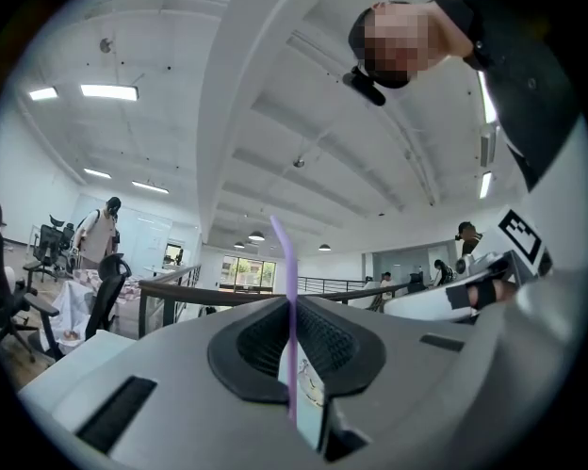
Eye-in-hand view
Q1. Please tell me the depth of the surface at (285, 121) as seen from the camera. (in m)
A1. approx. 2.054 m

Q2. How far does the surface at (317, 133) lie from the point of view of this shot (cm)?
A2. approx. 237.4 cm

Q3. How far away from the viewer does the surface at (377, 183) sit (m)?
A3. approx. 3.634 m

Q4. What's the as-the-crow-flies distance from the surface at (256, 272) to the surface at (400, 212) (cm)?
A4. approx. 705.7 cm

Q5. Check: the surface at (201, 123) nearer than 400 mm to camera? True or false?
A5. false

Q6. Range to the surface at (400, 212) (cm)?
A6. approx. 484.7 cm

